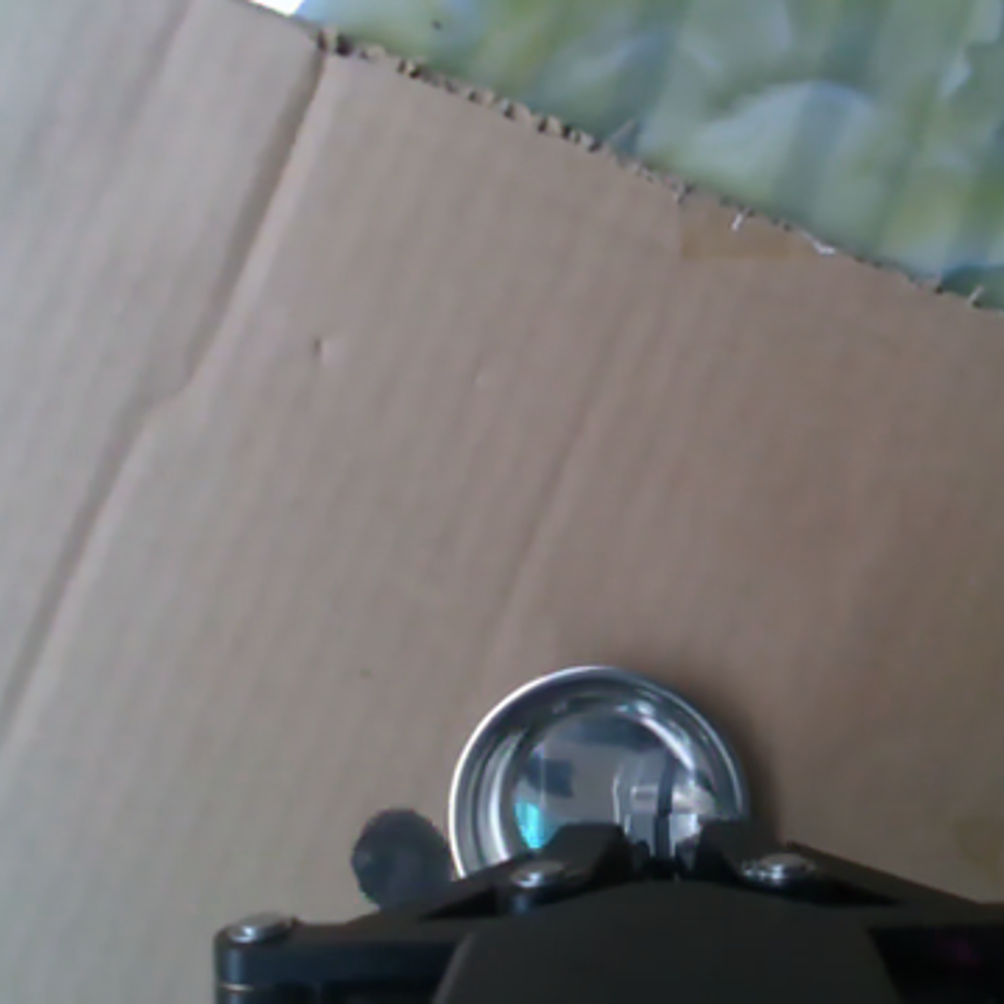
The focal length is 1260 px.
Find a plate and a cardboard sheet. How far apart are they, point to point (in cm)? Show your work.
Plate: pixel (598, 790), depth ≈ 25.4 cm
Cardboard sheet: pixel (620, 419), depth ≈ 26.4 cm
Difference in the image plane ≈ 7.5 cm
Depth difference = 26.4 − 25.4 = 1.0 cm
Straight-line distance = √(difference in the image plane² + depth difference²) = √(7.5² + 1.0²) = 7.6 cm
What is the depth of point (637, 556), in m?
0.265
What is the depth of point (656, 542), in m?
0.265
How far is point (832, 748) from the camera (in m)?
0.266
